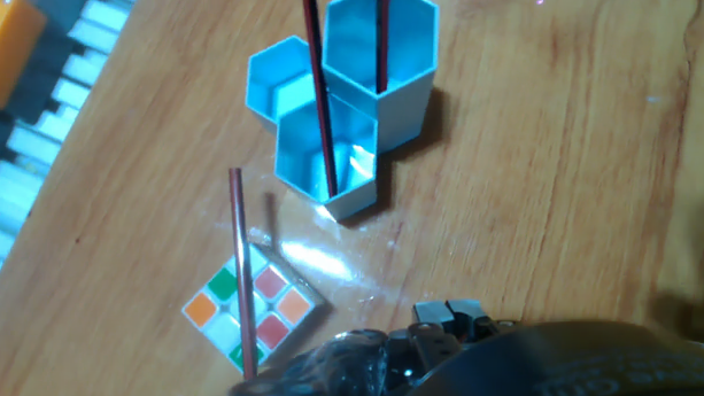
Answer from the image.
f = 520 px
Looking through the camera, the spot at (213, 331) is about 29.5 cm away.
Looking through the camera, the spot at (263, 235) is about 35.9 cm away.
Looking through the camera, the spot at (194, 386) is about 34.4 cm away.
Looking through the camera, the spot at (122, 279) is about 36.0 cm away.
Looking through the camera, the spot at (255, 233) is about 36.0 cm away.
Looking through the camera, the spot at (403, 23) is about 28.5 cm away.
